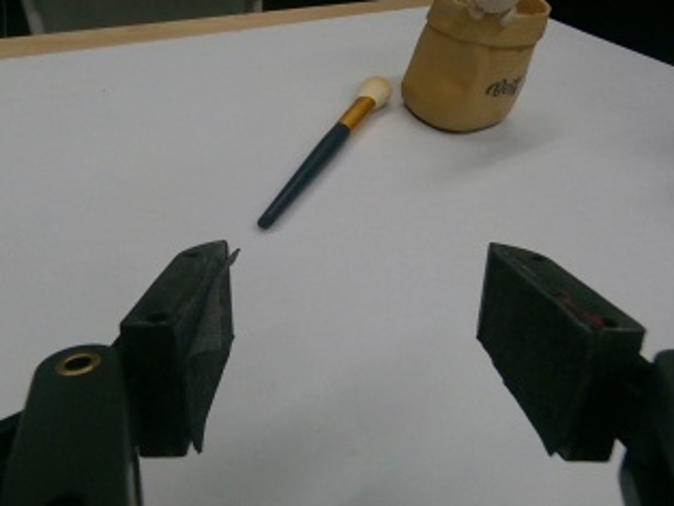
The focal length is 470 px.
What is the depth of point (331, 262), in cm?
22.0
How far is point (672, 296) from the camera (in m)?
0.23
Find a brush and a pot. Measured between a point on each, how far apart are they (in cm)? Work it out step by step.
Brush: at (323, 155), depth ≈ 27.1 cm
Pot: at (473, 63), depth ≈ 29.3 cm
Offset across the image ≈ 11.5 cm
Depth offset = 29.3 − 27.1 = 2.2 cm
Straight-line distance = √(offset across the image² + depth offset²) = √(11.5² + 2.2²) = 11.7 cm
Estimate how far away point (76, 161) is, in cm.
25.6
